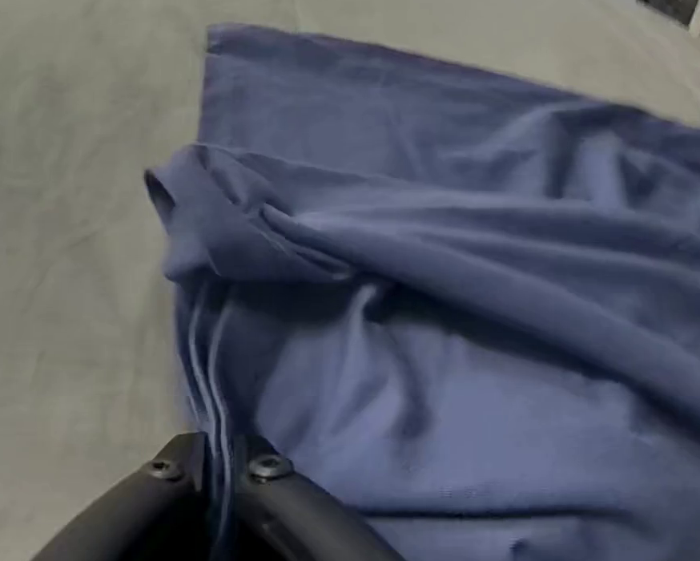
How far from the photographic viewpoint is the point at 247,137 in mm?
182

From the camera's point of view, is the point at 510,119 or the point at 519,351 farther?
the point at 510,119

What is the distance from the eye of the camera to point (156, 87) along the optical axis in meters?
0.196

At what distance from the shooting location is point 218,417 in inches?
4.25

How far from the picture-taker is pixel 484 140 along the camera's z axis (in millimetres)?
225

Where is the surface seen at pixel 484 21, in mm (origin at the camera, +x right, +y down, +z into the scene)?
(140, -233, 376)

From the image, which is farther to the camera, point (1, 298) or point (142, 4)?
point (142, 4)

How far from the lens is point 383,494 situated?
0.114 meters

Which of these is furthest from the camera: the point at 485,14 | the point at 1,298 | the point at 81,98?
the point at 485,14

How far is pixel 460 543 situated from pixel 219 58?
233mm

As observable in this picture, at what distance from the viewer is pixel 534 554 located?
0.114 metres

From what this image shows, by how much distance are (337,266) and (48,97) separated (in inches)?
6.65

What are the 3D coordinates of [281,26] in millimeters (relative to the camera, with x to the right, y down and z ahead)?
(-38, -168, 269)

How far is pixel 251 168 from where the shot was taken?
0.503 ft

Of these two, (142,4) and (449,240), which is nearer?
(449,240)

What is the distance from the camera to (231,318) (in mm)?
128

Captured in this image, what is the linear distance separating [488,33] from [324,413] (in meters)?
0.365

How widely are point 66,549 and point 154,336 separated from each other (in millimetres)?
74

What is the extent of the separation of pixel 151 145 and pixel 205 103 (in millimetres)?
37

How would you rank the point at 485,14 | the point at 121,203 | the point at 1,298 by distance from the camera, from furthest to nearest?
1. the point at 485,14
2. the point at 121,203
3. the point at 1,298

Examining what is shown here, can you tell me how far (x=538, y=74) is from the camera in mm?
319

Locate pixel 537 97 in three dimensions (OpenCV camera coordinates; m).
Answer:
(0.127, -0.112, 0.268)
